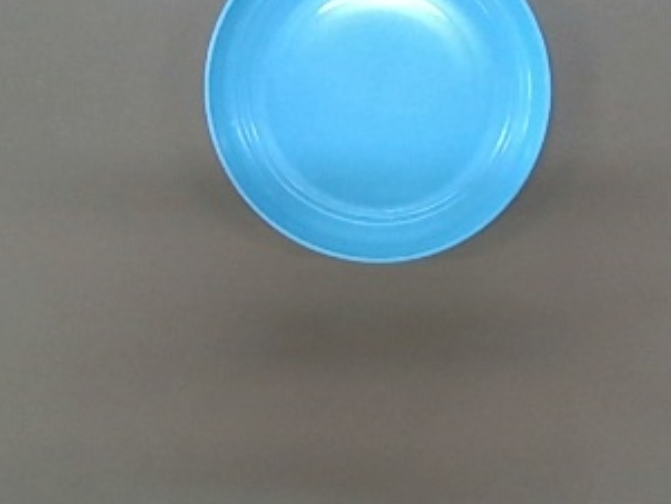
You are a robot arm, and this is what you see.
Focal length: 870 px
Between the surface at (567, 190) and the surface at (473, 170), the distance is 0.061 meters.
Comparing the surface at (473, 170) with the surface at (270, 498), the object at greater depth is the surface at (270, 498).
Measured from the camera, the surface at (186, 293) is 0.560 meters away.
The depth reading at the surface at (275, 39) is 0.502 meters.
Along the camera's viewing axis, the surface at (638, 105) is 0.502 meters out.
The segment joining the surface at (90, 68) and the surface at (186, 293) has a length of 0.150 meters.
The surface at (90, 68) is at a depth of 0.523 meters.
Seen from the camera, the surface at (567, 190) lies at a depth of 0.520 meters.
